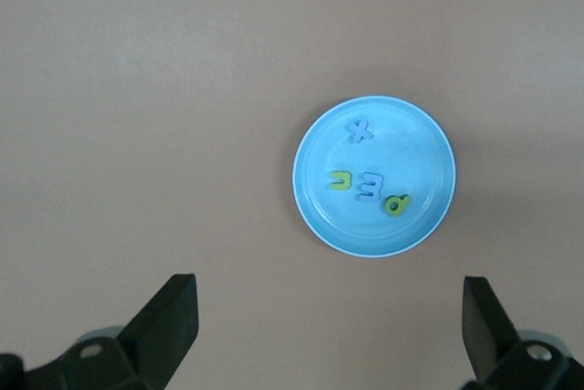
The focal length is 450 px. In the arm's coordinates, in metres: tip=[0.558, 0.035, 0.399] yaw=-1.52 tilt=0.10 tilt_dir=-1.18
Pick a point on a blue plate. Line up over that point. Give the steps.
Blue plate: pixel (422, 146)
Where the gripper would land: (320, 164)
Error right in the image ≈ 0.130 m
Error up in the image ≈ 0.017 m
Image right, in the arm's axes = (cos(yaw), sin(yaw)) = (cos(-1.52), sin(-1.52)) = (0.051, -0.999)
Image up, in the arm's axes = (-sin(yaw), cos(yaw)) = (0.999, 0.051)
Move = error right × image right + error up × image up = 0.130 × (0.051, -0.999) + 0.017 × (0.999, 0.051) = (0.024, -0.129) m
Goal = tip + move = (0.558, 0.035) + (0.024, -0.129) = (0.582, -0.094) m
Length of the move = √(0.024² + (-0.129)²) = 0.131 m
Already lined up (within 0.02 m)? 0.131 ≥ 0.02, so no
